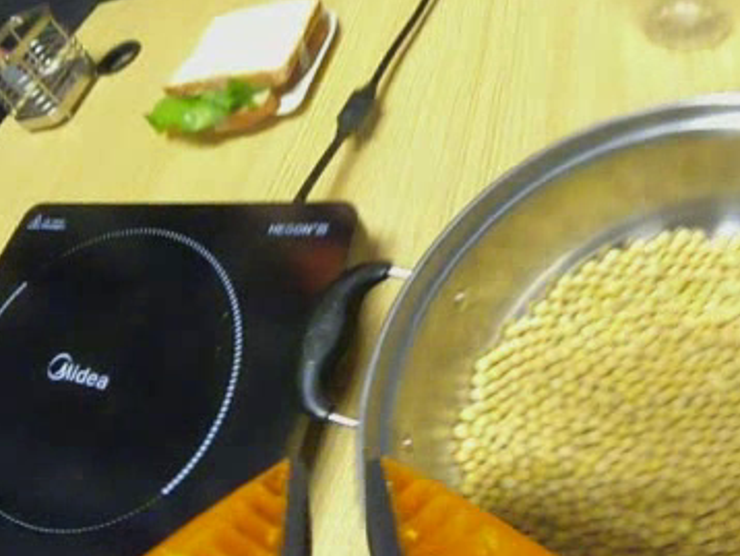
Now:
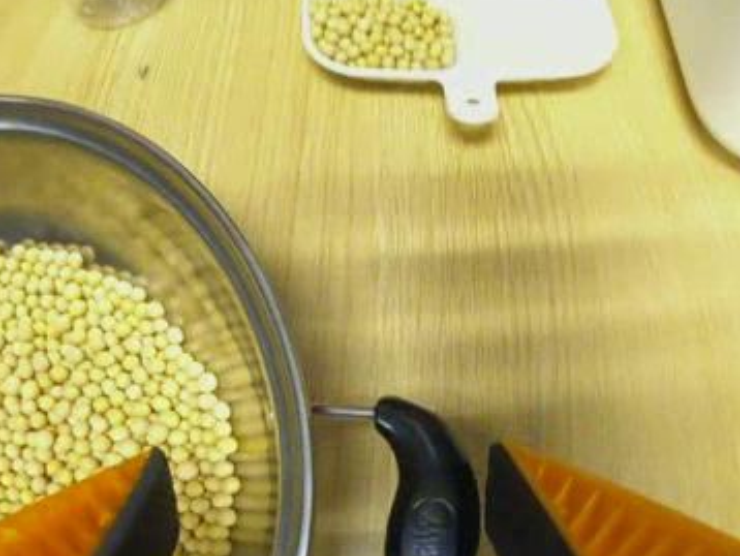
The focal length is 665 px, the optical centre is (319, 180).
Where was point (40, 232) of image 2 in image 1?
out of view
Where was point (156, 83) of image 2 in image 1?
out of view
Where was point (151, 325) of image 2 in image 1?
out of view
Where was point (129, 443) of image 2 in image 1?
out of view
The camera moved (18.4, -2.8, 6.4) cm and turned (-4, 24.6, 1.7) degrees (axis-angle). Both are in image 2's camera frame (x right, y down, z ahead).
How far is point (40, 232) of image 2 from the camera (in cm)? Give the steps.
Match in image 1: out of view, so can't triangulate
Depth ≈ 25.0 cm
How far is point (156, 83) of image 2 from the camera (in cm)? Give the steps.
Match in image 1: out of view, so can't triangulate
Depth ≈ 33.2 cm
